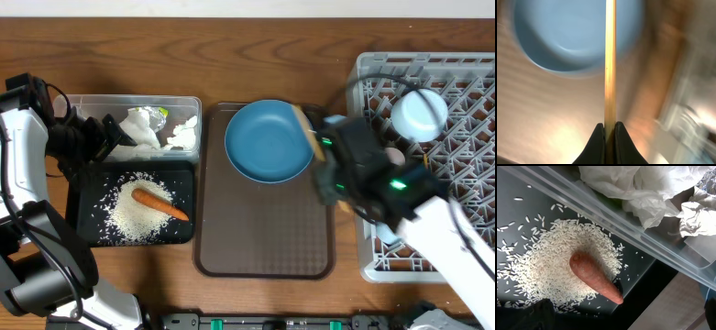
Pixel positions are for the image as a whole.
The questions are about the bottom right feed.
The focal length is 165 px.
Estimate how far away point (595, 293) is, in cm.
25.2
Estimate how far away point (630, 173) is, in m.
0.146
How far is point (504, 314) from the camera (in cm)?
20.3
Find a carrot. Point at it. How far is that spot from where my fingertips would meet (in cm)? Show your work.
Where the fingertips would meet: at (626, 307), depth ≈ 9.5 cm
Carrot: at (596, 277), depth ≈ 19.3 cm
Ahead = object depth − fingertip depth = 19.3 − 9.5 = 9.8 cm
Right of the fingertips ≈ -3.7 cm
Down from the fingertips ≈ 0.0 cm
Total distance = √(ahead² + right² + down²) = √(9.8² + (-3.7)² + 0.0²) = 10.5 cm
